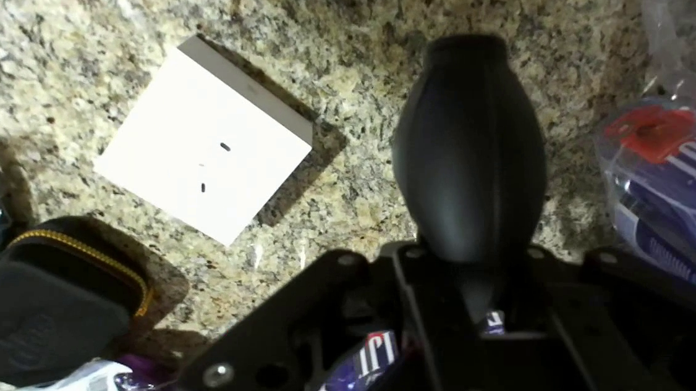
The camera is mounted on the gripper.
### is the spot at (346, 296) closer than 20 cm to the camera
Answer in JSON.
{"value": true}

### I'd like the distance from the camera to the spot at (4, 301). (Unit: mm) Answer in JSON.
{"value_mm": 327}

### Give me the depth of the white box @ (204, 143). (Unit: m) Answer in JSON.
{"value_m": 0.29}

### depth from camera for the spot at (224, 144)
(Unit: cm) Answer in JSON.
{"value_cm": 29}

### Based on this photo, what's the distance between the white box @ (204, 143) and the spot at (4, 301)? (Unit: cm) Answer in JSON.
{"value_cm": 19}

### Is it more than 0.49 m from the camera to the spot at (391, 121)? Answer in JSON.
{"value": false}

